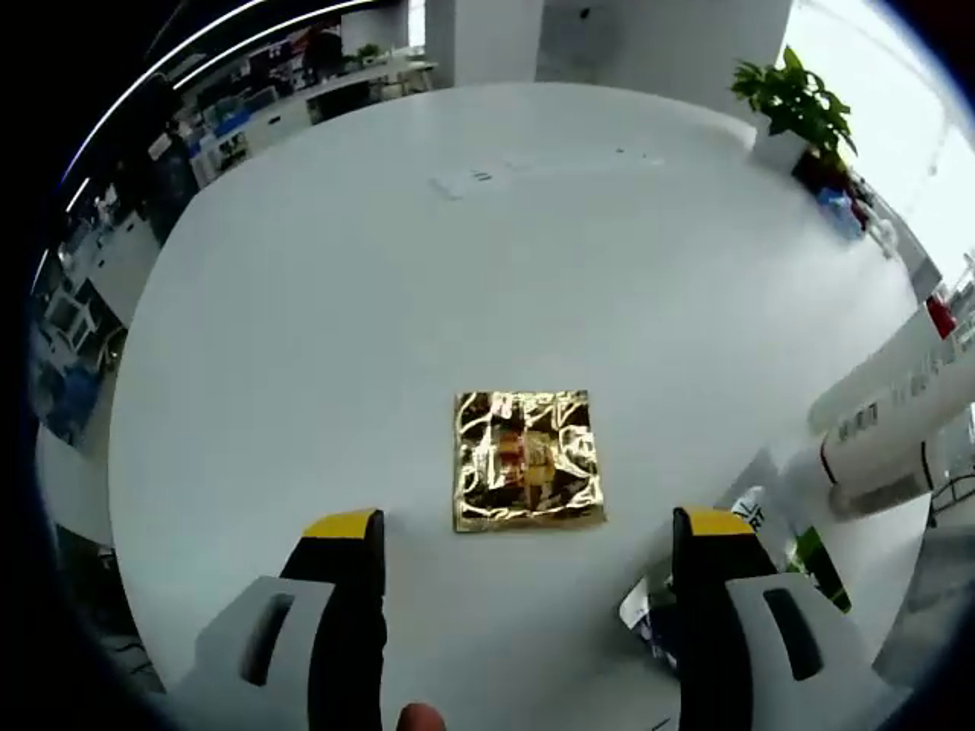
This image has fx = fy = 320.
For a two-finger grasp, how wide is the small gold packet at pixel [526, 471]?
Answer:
Roughly 6.1 centimetres
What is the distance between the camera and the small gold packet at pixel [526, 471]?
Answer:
Roughly 13.3 centimetres
